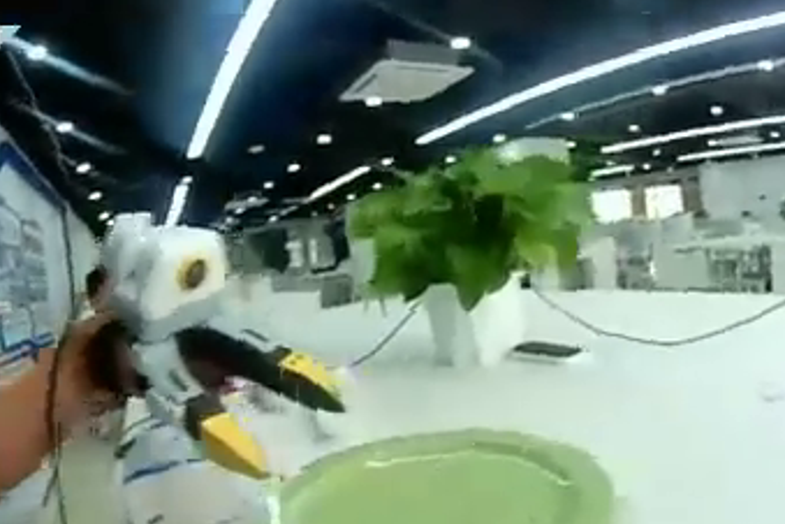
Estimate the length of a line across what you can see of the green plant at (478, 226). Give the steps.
Actual size ≈ 32.4 cm
Edges: (375, 267), (585, 186)
Apparent size = sqrt((585 - 375)^2 + (267 - 186)^2) = 225 px
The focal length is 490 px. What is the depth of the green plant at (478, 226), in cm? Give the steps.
Depth = focal length * actual size / apparent size = 490 * 32.4 / 225 = 70.6 cm
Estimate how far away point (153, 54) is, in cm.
283.2
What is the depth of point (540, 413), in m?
0.513
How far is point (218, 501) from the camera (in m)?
0.340
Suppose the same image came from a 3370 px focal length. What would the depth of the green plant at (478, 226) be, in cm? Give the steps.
Depth = focal length * actual size / apparent size = 3370 * 32.4 / 225 = 485.3 cm
